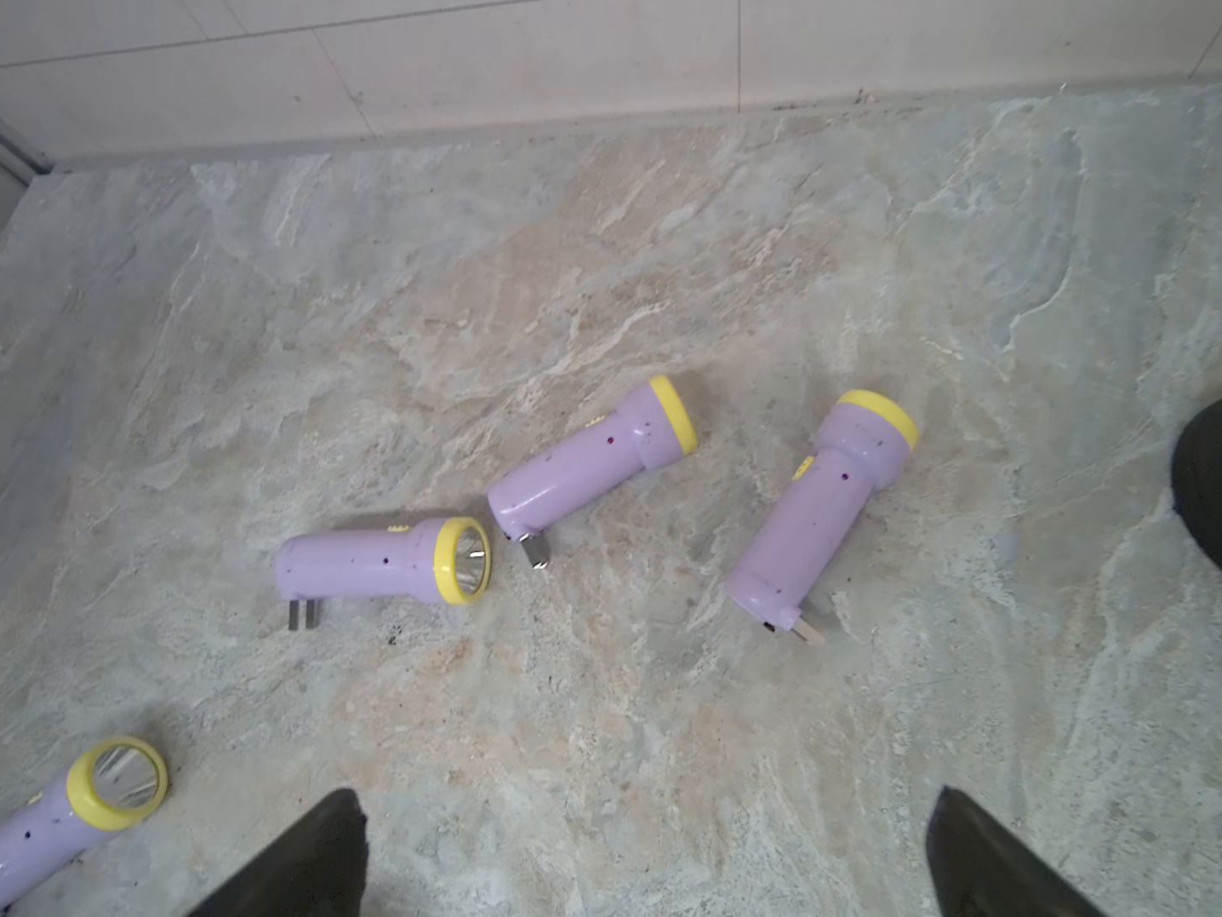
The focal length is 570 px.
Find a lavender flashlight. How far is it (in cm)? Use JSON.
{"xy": [864, 441], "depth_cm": 29.1}
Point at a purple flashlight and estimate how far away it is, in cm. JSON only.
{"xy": [427, 561], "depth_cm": 30.8}
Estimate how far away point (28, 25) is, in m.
0.47
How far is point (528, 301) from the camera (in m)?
0.42
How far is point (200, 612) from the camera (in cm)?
37.7
